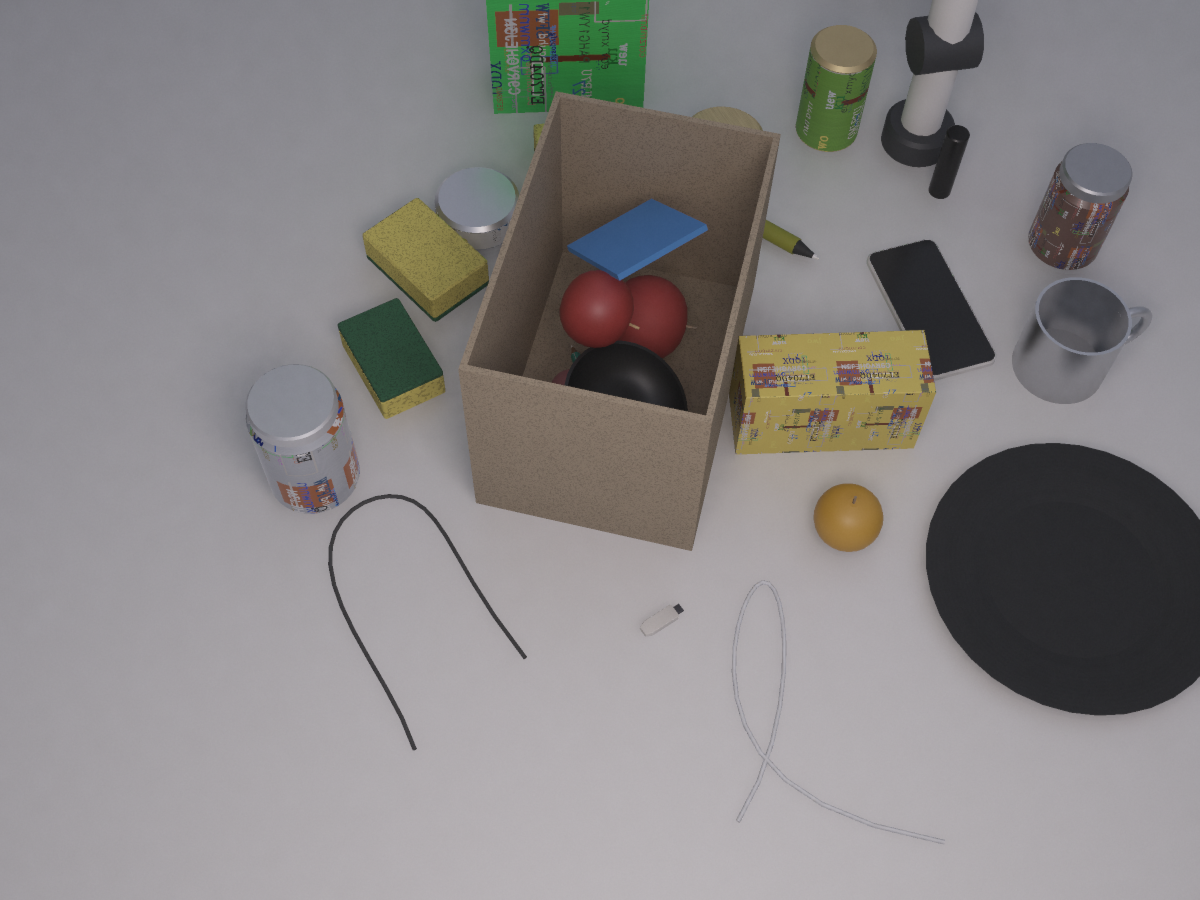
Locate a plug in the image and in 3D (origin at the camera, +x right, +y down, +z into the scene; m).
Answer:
[661,620], at (0.053, 0.147, 1.235)

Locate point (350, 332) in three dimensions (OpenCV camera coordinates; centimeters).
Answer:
(-23.4, -11.0, 134.8)

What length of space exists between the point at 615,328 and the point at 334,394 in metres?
0.24

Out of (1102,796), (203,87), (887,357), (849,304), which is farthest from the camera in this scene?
(203,87)

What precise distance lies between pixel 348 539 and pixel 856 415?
466 millimetres

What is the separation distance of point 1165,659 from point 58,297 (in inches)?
42.53

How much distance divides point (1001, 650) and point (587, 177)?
22.20 inches

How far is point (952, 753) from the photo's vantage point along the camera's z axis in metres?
1.19

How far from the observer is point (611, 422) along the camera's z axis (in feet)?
3.68

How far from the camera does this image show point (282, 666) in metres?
1.22

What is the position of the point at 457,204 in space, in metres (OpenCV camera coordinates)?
(-0.142, -0.244, 1.428)

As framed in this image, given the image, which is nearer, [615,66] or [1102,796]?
[1102,796]

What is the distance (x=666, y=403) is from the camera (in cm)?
128.1

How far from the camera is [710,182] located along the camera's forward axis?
1.30 meters

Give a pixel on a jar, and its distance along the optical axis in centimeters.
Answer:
[1080,206], 135.5 centimeters

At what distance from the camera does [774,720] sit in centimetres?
119.7

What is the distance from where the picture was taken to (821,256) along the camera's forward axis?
56.90 inches

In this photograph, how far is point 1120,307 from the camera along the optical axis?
132.3 centimetres
